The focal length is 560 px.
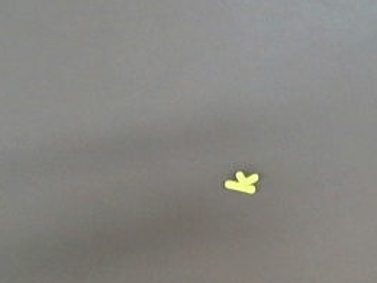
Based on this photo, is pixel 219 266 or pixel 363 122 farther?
pixel 219 266

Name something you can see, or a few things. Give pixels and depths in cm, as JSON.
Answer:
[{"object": "tiny yellow letter", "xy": [241, 182], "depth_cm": 60.2}]

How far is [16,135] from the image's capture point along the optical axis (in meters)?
0.62

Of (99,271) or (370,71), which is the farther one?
(99,271)

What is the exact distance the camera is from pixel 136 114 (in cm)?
60.3

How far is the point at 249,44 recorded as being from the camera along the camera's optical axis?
0.58 meters

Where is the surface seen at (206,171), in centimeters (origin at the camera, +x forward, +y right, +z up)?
(60.7, 2.1, -3.3)

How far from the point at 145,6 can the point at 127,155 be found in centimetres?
15.9

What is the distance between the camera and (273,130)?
0.59 metres

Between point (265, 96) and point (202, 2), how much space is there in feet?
0.38

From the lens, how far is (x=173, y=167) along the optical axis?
0.61m

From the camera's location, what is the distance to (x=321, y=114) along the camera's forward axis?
58.1 centimetres

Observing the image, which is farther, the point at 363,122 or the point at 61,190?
the point at 61,190

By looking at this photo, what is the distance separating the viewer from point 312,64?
1.877 ft

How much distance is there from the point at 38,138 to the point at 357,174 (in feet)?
1.13

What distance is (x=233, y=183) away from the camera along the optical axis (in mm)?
604

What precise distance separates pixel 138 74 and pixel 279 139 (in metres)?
0.16

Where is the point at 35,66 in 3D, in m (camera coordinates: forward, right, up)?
(0.605, -0.159, 0.079)
